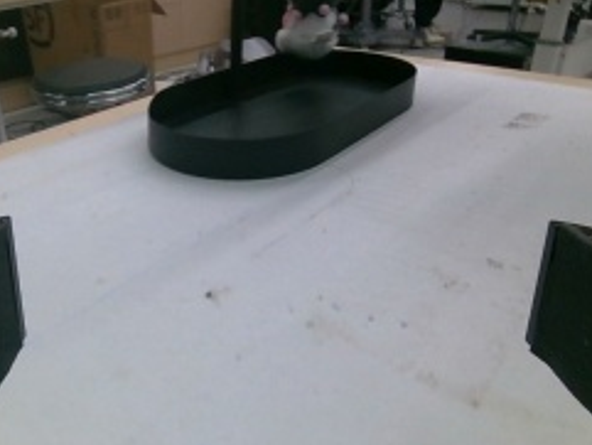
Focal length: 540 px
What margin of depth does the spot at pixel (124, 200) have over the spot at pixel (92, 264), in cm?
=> 6
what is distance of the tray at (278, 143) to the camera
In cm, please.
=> 36
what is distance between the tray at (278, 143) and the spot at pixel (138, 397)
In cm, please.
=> 21
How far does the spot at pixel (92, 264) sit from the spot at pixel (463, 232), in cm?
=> 20
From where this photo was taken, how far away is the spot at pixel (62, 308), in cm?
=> 24
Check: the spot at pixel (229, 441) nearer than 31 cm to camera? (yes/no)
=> yes
